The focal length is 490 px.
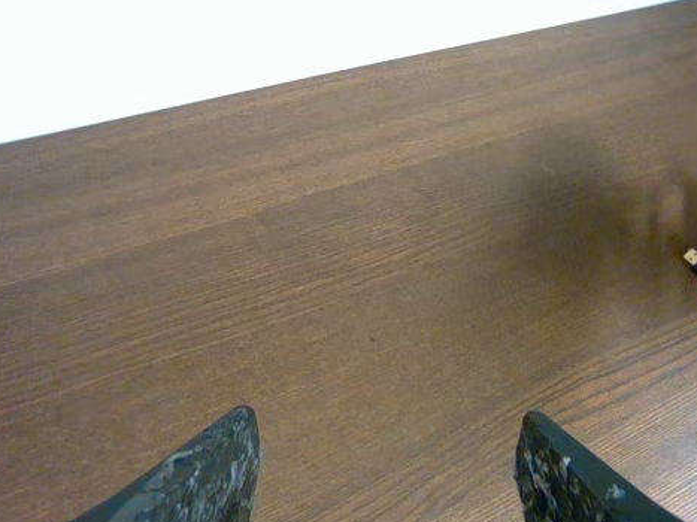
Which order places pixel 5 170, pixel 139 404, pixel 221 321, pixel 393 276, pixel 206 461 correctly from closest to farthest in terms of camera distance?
pixel 206 461
pixel 139 404
pixel 221 321
pixel 393 276
pixel 5 170

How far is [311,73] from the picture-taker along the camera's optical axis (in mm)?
524

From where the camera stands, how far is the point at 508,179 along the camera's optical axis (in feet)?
1.53

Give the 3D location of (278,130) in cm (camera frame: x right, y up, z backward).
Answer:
(-6.7, 12.8, -48.5)

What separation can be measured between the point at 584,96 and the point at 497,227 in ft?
0.76

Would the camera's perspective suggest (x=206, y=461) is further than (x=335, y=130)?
No

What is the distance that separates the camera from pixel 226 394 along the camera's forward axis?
355mm

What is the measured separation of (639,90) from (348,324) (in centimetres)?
46.3

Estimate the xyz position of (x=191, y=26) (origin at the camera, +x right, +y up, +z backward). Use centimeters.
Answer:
(-13.4, 20.3, -43.4)

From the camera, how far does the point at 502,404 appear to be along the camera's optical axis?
1.165ft

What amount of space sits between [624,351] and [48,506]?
0.43m

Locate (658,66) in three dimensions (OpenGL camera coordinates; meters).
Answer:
(0.393, 0.247, -0.574)

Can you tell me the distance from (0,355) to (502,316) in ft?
1.22

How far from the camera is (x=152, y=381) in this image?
35.8cm

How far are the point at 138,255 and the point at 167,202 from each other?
0.06 meters

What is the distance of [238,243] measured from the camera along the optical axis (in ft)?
1.37

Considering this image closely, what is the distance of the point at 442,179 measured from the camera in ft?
1.52

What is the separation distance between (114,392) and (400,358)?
20.4 cm

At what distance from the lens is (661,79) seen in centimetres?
56.0

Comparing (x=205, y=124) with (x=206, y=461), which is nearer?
(x=206, y=461)

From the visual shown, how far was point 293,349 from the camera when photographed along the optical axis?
0.37 m

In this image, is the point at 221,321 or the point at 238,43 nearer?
the point at 221,321

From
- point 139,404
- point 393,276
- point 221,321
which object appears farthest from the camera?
point 393,276
